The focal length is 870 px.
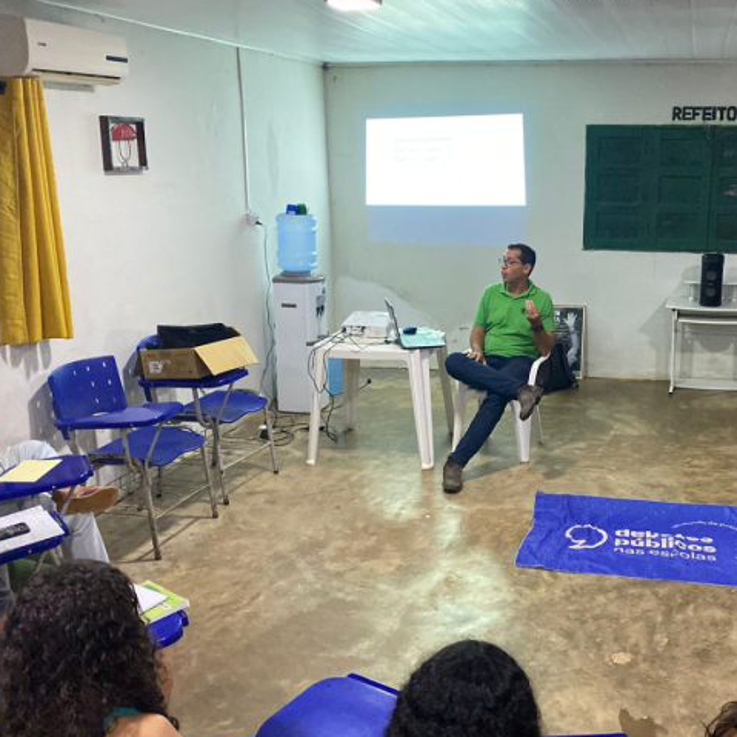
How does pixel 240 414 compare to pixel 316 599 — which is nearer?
pixel 316 599

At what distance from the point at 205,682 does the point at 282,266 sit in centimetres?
402

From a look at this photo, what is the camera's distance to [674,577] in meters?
3.69

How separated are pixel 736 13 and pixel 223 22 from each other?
2503 millimetres

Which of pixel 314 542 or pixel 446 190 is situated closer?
pixel 314 542

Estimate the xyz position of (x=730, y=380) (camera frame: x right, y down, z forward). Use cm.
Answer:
(283, 10, 677)

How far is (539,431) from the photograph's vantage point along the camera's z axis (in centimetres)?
557

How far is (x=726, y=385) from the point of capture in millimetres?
6645

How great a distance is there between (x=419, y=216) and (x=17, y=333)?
4.07 metres

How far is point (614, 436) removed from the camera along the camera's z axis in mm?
5613

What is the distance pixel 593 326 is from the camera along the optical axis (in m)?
7.07

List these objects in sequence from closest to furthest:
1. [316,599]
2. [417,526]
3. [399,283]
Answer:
[316,599]
[417,526]
[399,283]

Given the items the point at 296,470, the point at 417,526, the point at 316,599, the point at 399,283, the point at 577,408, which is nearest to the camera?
the point at 316,599

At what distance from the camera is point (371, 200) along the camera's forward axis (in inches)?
290

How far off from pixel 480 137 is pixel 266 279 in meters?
2.10

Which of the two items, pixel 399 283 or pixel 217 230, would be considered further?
pixel 399 283

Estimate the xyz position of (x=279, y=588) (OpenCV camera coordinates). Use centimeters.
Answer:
(-38, 94, 373)

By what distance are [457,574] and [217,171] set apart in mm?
3151

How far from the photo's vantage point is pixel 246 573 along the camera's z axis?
3876 millimetres

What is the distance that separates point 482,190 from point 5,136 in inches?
164

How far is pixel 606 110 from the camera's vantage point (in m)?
6.70

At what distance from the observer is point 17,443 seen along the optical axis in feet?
12.9

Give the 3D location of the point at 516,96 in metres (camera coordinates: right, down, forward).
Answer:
(1.16, -2.14, 6.85)
